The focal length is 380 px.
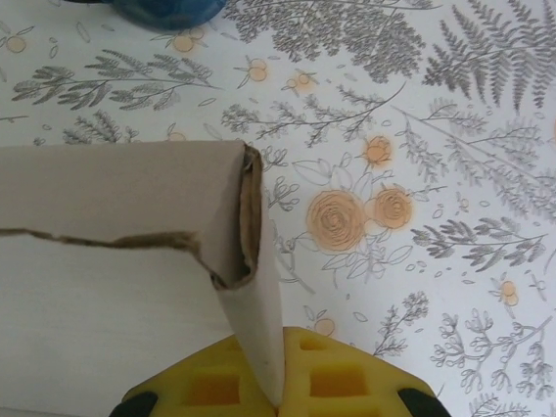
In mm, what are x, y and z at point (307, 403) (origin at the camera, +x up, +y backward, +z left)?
(-31, -61, -5)

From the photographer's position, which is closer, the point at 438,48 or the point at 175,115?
the point at 175,115

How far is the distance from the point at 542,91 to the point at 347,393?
322mm

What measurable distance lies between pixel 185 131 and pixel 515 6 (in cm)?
27.9

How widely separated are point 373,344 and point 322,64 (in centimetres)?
18.2

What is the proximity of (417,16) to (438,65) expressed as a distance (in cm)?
3.9

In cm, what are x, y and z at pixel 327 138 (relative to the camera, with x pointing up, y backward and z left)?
(4.5, -24.5, -3.2)

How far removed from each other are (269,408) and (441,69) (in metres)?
0.28

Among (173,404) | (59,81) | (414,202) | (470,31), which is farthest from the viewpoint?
(470,31)

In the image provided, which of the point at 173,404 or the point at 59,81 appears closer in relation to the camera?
the point at 173,404

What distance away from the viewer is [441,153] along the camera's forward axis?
0.875 feet

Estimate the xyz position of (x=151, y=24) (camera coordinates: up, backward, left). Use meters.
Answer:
(0.106, -0.217, 0.073)

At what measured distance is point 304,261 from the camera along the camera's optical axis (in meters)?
0.23

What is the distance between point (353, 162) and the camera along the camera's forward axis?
24.8 cm

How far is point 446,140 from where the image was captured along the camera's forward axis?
0.27m

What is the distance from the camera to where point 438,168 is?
0.26m

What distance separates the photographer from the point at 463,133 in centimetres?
27.3

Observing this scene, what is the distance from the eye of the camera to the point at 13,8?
204 mm

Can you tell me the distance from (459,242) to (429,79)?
11.6cm

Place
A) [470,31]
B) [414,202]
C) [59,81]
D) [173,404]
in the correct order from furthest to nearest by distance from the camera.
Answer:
[470,31] → [414,202] → [59,81] → [173,404]

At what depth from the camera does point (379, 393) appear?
0.206ft

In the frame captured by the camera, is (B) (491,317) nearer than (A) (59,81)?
No

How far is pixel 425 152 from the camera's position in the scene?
0.26 metres
